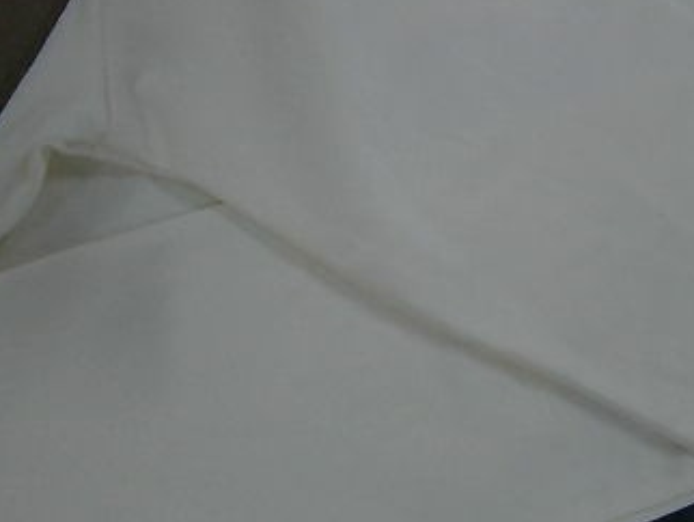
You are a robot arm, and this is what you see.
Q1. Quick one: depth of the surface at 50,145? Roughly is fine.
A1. 28 cm.

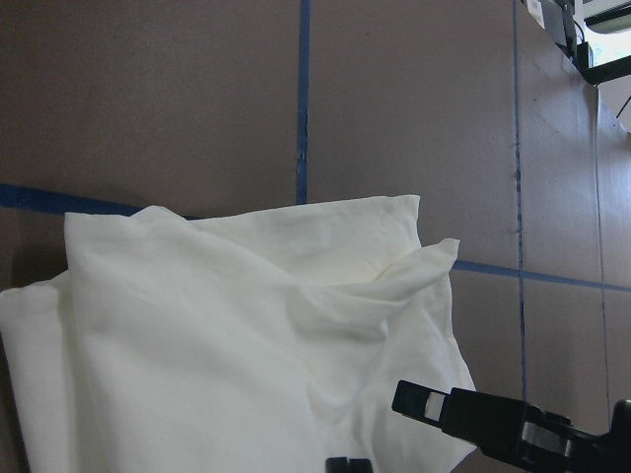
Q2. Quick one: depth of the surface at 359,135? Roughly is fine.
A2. 38 cm.

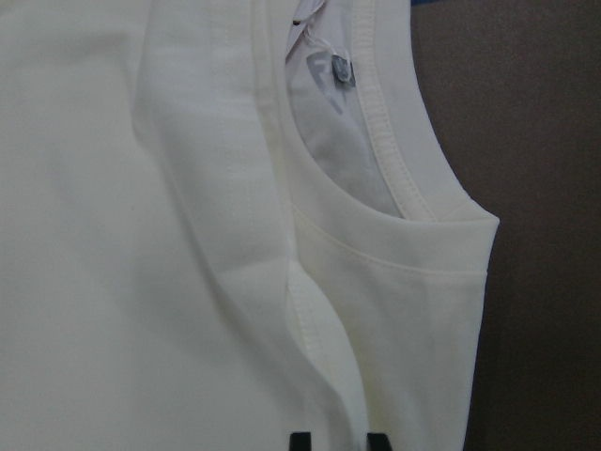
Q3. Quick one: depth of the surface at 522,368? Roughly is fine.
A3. 16 cm.

